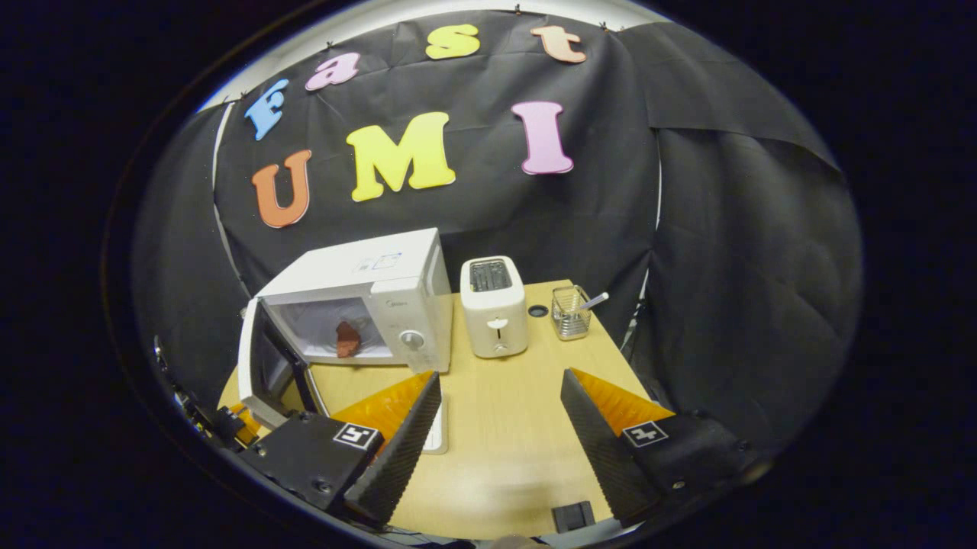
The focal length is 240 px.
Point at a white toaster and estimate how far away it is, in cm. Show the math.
Location: (493, 292)
Edge pixels: (464, 310), (525, 303)
Size in pixels = sqrt((525 - 464)^2 + (310 - 303)^2) = 61 px
True size ≈ 11.6 cm
Distance = focal length * true size / size in pixels = 240 * 11.6 / 61 = 45.6 cm
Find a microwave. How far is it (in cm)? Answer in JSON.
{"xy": [368, 284], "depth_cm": 38.1}
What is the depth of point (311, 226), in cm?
72.7
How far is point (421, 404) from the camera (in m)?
0.10
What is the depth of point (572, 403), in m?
0.12
